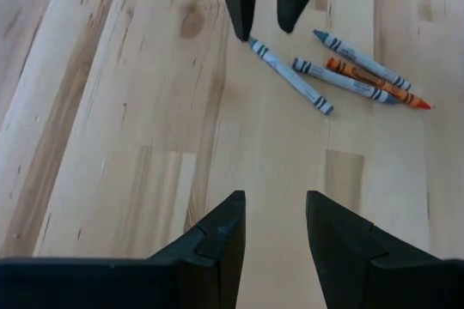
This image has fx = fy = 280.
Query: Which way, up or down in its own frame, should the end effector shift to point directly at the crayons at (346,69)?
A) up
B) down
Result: A
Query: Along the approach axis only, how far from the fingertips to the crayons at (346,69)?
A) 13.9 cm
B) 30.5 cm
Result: A
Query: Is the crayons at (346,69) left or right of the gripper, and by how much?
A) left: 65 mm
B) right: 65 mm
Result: B
